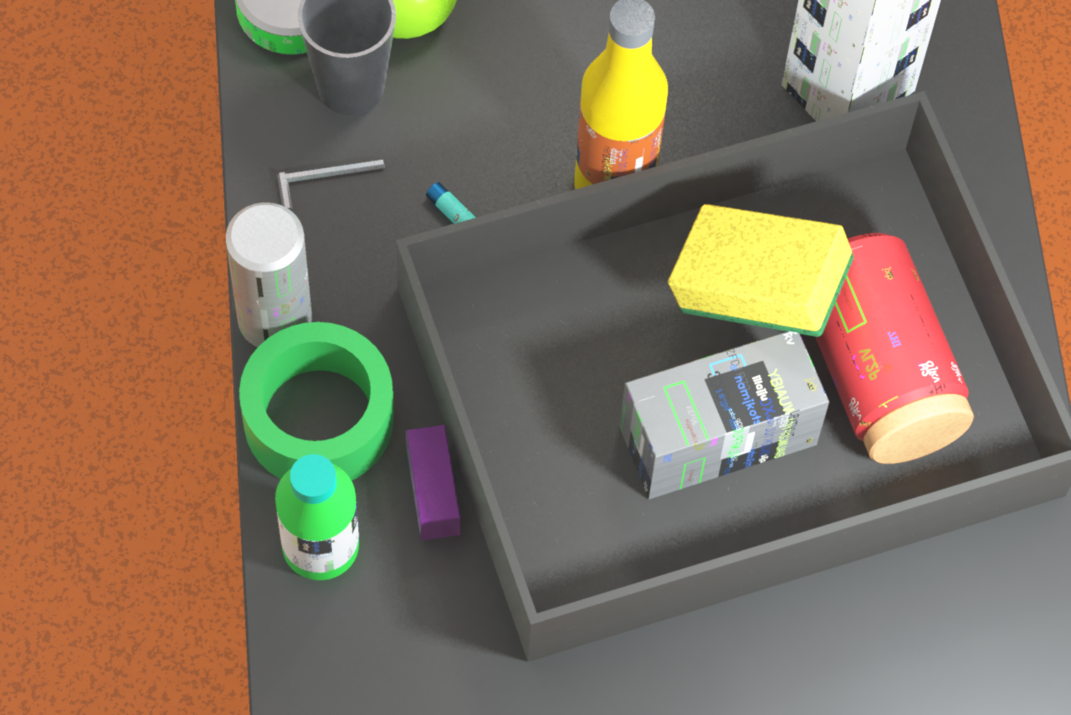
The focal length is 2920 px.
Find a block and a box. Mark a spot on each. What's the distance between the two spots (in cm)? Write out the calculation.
Block: at (433, 482), depth: about 201.8 cm
Box: at (722, 414), depth: about 199.5 cm
Gap in the image plane: about 20.4 cm
Depth gap = 201.8 - 199.5 = 2.3 cm
Distance = sqrt(gap in the image plane^2 + depth gap^2) = sqrt(20.4^2 + 2.3^2) = 20.5 cm
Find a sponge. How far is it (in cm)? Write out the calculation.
Position in the image: (761, 270)
Edges: (679, 254), (842, 283)
Size in pixels = sqrt((842 - 679)^2 + (283 - 254)^2) = 166 px
Physical size: about 11.6 cm
Depth = focal length * physical size / size in pixels = 2920 * 11.6 / 166 = 204.0 cm
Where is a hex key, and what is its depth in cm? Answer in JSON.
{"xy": [320, 173], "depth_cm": 214.9}
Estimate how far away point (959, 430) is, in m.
2.04
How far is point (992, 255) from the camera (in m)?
2.06
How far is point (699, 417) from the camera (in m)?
1.99
